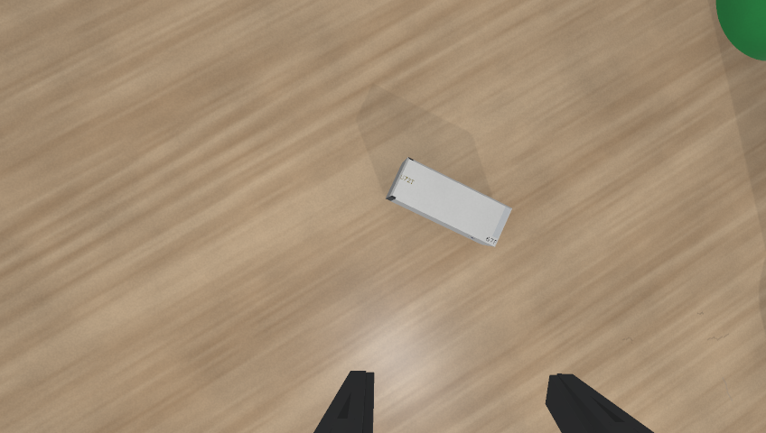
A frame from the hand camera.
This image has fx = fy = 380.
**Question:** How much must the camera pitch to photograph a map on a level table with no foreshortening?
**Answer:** 6 deg

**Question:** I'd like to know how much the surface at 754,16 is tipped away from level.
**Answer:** 81 deg

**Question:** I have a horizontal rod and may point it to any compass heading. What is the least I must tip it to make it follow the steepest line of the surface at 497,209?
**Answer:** 0 deg

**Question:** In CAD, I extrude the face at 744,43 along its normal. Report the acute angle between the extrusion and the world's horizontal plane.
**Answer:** 11 deg

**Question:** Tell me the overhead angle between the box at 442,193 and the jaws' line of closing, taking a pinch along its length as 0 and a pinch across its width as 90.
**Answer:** 24 deg

